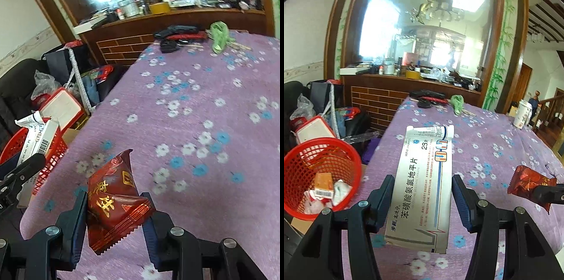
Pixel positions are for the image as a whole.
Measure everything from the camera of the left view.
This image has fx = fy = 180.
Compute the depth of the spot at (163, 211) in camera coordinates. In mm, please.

236 mm

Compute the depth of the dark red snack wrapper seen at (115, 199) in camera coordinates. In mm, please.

96 mm

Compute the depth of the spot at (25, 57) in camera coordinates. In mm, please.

1216 mm

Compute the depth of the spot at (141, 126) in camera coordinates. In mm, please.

360 mm

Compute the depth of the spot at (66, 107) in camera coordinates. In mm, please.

906 mm

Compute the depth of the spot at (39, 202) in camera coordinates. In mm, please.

292 mm

